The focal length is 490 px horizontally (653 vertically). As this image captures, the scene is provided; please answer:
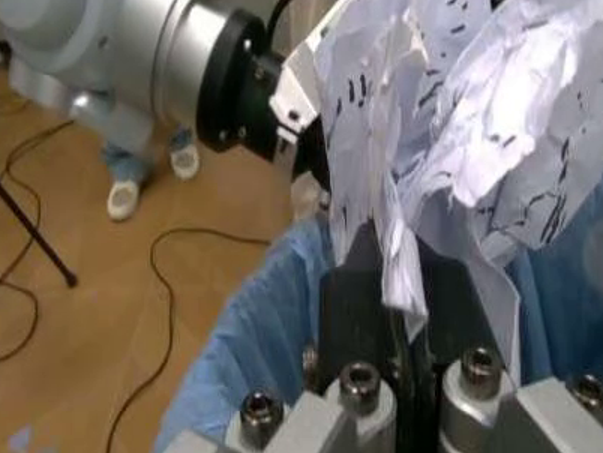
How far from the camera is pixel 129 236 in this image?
1703mm

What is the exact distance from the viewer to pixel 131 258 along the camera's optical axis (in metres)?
1.618

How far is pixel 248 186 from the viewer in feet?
6.135

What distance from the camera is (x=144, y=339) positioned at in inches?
54.04

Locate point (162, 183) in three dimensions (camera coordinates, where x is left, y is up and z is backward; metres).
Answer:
(0.528, 0.120, -1.906)

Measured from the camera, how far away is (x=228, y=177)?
6.288 ft

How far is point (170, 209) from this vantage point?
5.869ft

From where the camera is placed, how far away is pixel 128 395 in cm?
125.7

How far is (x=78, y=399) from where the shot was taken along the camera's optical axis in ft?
4.112

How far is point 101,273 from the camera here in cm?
157.6
